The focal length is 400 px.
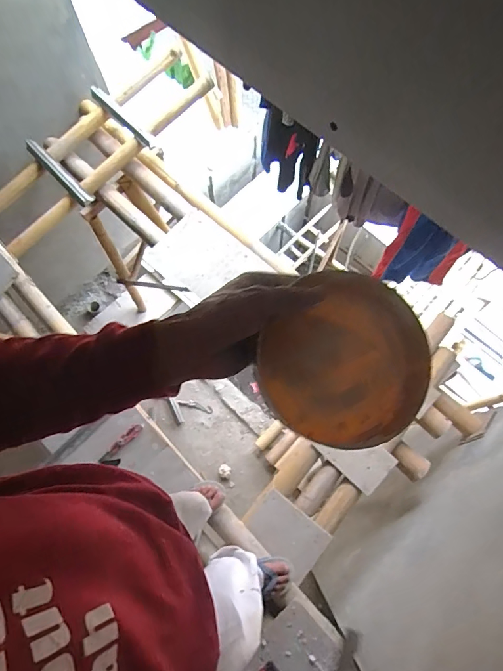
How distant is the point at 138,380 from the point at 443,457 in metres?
1.666

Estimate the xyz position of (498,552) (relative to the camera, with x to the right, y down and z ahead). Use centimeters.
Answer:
(57.5, 50.4, 93.6)

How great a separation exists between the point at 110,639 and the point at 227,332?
0.771 feet

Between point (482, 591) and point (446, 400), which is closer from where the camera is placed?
point (482, 591)

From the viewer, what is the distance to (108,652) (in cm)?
28.5

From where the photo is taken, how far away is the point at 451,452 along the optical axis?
1.621 meters

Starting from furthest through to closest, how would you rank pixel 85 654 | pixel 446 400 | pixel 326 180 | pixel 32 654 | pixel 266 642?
pixel 326 180 → pixel 446 400 → pixel 266 642 → pixel 85 654 → pixel 32 654

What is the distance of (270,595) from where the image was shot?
122.7 centimetres

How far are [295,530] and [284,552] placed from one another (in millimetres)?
79

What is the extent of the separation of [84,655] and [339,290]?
1.046 feet

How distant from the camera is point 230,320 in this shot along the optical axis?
31.3cm

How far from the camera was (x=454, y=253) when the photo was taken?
1.933 meters

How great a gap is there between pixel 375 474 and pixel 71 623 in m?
1.272

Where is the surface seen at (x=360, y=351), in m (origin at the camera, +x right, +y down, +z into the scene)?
(0.099, 0.015, 0.365)

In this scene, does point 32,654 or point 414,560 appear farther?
point 414,560

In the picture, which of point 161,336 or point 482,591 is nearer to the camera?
point 161,336

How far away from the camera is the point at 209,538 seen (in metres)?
1.269

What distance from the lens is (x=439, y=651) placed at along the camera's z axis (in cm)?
83.3

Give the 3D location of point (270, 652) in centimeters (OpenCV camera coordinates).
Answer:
(5.7, 94.2, 119.4)

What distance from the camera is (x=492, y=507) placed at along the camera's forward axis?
111.3 cm

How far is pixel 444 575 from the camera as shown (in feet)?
3.430

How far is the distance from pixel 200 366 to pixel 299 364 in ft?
0.302

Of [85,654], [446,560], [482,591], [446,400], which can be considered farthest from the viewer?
[446,400]
